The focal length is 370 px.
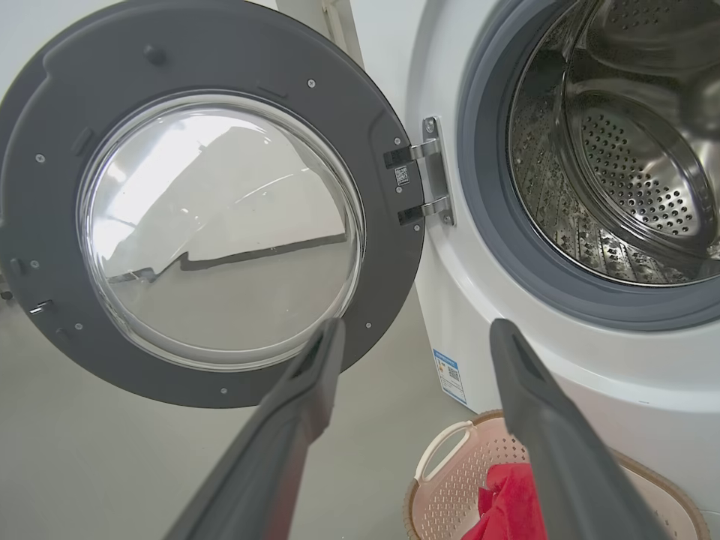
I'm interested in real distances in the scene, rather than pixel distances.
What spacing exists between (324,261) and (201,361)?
0.589ft

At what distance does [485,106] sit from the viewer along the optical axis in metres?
0.370

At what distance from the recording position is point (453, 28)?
0.345 m

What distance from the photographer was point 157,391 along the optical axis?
0.434m

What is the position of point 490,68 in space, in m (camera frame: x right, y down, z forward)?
(0.122, -0.190, 0.329)

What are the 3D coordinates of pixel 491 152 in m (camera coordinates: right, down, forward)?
(0.154, -0.137, 0.411)

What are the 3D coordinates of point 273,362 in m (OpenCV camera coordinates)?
(-0.105, 0.114, 0.463)

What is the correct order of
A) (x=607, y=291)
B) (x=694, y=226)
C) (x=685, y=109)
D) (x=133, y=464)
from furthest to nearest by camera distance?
1. (x=133, y=464)
2. (x=694, y=226)
3. (x=685, y=109)
4. (x=607, y=291)

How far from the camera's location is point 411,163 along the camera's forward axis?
16.92 inches

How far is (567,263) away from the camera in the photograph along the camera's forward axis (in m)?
0.424

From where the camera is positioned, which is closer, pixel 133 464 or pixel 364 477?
pixel 364 477

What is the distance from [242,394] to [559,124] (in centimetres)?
62.7

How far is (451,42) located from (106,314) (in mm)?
440

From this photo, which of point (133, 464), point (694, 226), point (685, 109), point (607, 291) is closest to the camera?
point (607, 291)

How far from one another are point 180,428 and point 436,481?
615 mm

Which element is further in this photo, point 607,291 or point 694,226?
point 694,226

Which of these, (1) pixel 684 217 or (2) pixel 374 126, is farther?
(1) pixel 684 217

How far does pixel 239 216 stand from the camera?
15.41 inches

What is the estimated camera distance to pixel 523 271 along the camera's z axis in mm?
405

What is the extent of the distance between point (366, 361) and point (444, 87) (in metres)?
0.628

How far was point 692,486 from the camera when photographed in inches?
11.97

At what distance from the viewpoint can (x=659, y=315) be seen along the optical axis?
286 millimetres

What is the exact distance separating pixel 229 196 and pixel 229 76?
112mm
